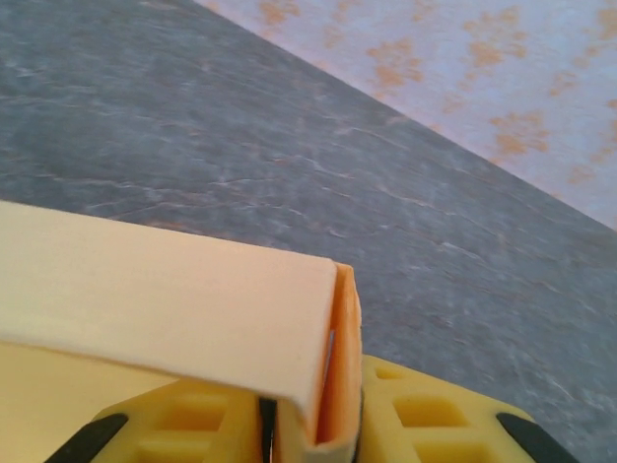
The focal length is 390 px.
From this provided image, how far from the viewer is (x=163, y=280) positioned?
0.083 meters

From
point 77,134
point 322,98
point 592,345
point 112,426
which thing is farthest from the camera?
point 322,98

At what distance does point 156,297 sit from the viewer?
0.259 feet

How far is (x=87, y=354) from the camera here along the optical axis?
0.227ft

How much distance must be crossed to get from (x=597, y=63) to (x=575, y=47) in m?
0.023

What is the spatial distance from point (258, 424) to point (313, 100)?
0.340 meters

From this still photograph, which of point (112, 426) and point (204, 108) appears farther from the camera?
point (204, 108)

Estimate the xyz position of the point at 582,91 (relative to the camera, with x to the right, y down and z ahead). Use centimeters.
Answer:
(24.2, -12.4, 33.3)

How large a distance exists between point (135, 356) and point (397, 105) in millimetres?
394

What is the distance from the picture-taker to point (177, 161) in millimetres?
270

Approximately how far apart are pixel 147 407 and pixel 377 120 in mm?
358

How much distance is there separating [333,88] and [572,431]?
343 millimetres

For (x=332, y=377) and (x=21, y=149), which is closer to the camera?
(x=332, y=377)

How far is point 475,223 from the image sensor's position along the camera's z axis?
0.328 meters

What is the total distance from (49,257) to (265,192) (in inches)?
7.75

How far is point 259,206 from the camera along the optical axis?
0.267m

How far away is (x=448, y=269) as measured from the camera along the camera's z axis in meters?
0.285

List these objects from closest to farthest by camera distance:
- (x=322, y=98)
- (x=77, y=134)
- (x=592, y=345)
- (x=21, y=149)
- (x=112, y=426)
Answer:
1. (x=112, y=426)
2. (x=21, y=149)
3. (x=77, y=134)
4. (x=592, y=345)
5. (x=322, y=98)

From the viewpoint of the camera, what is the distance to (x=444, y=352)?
23.9 cm

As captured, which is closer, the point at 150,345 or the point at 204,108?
the point at 150,345

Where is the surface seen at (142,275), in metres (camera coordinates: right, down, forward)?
(-0.036, 0.009, 0.083)

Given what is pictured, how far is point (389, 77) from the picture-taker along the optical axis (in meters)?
0.396

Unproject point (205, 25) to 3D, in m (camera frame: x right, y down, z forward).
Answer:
(-0.108, -0.217, 0.399)
